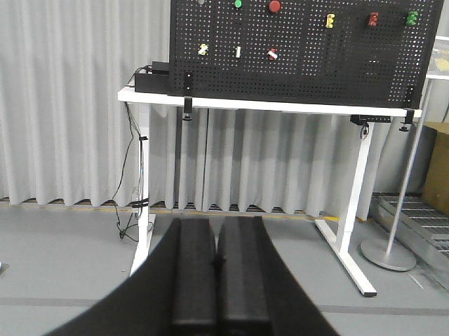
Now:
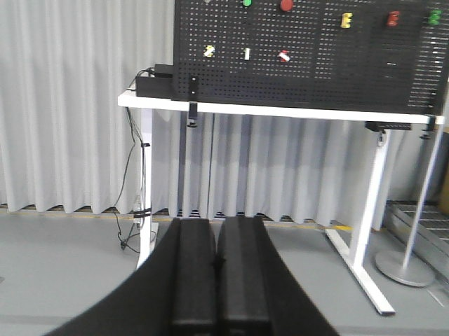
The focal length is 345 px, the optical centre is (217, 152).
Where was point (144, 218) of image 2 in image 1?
[142, 208]
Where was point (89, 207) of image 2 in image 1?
[88, 200]
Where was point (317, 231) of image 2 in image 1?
[307, 221]
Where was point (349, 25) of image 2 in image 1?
[332, 25]
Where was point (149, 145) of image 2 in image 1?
[147, 138]
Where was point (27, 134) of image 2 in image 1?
[28, 129]
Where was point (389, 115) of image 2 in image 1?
[370, 109]
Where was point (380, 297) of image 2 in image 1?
[364, 280]
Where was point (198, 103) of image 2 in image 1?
[193, 99]
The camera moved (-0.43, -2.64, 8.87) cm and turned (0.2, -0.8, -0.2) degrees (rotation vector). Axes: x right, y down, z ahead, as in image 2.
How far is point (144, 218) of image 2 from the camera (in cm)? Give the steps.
Match in image 1: (142, 208)
Lens distortion: small
With the camera's turn undone = (142, 208) rotated by (-0.2, 0.8, 0.2) degrees = (147, 209)
Parallax in y = 209 - 218 = -9 px, too small to triangulate
Depth by eye ≈ 156.0 cm
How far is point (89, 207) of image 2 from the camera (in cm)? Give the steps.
Match in image 1: (88, 200)
Lens distortion: small
With the camera's turn undone = (88, 200) rotated by (-0.2, 0.8, 0.2) degrees = (93, 201)
Parallax in y = 201 - 207 = -6 px, too small to triangulate
Depth by eye ≈ 209.8 cm
